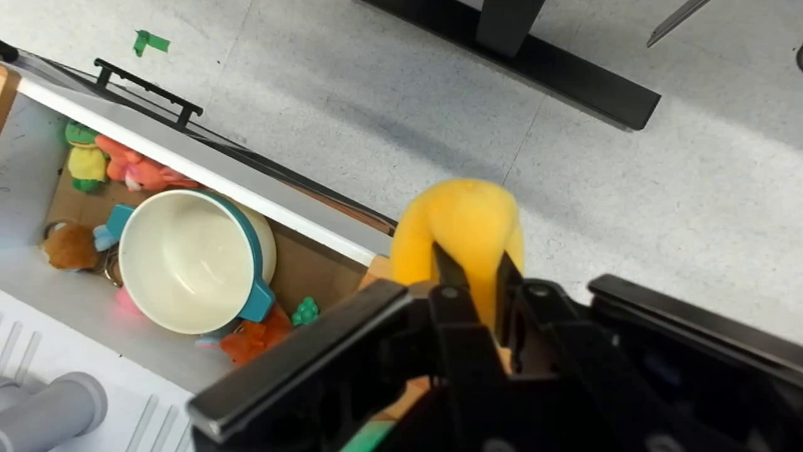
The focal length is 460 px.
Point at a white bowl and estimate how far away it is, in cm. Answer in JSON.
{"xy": [186, 261], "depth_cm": 44.4}
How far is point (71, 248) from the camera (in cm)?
43.4
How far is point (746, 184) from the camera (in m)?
0.86
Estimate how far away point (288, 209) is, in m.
0.37
